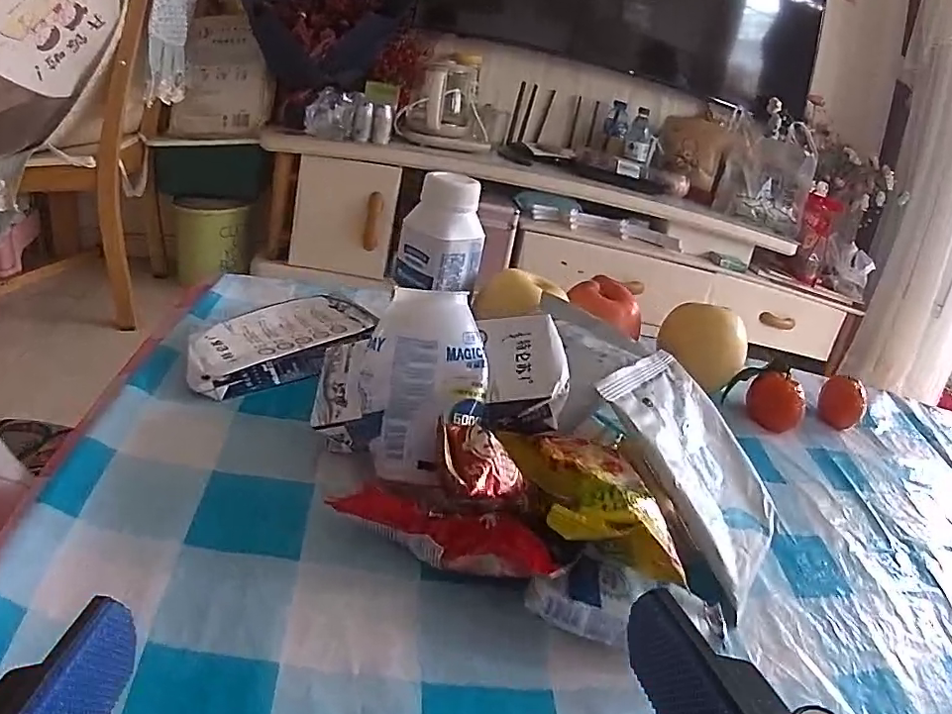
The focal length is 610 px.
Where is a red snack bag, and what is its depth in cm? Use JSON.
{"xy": [495, 545], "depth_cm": 25.5}
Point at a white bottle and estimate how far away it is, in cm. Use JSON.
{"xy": [441, 232], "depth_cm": 39.8}
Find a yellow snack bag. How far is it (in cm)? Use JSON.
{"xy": [600, 500], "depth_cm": 24.8}
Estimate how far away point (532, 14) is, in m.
1.33
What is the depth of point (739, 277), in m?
1.45
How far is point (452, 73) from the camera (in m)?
1.30
